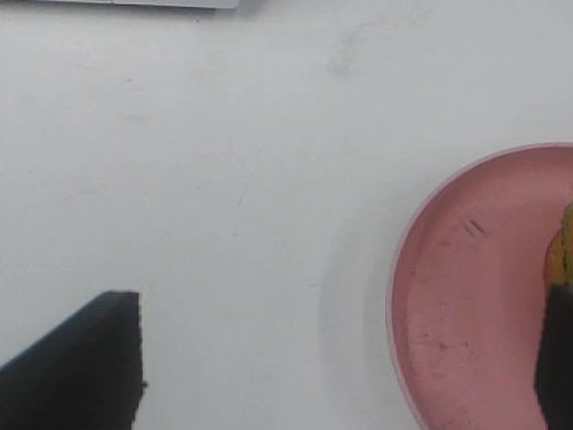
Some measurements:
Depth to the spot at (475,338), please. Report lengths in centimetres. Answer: 36.6 cm
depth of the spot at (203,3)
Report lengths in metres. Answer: 0.493 m
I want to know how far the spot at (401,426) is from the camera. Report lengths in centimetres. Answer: 34.9 cm
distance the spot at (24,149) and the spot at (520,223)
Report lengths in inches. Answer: 12.3 in
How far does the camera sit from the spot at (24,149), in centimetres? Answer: 46.2 cm
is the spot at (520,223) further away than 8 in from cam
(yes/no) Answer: yes
